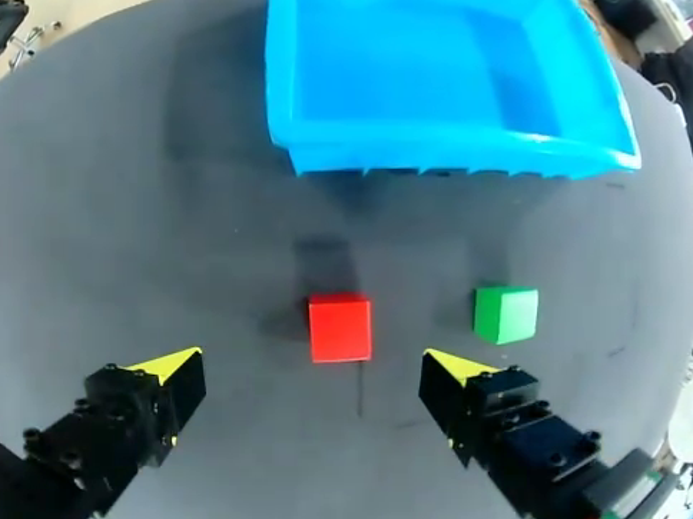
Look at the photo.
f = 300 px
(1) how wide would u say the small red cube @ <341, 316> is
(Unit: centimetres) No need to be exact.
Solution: I'd put it at 3 cm.
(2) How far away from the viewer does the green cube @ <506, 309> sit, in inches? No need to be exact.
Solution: I'd say 5 in.
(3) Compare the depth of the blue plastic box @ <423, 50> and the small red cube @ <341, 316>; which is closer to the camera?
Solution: The small red cube is nearer the lens.
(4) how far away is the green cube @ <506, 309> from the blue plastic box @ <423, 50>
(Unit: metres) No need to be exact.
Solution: Close to 0.17 m.
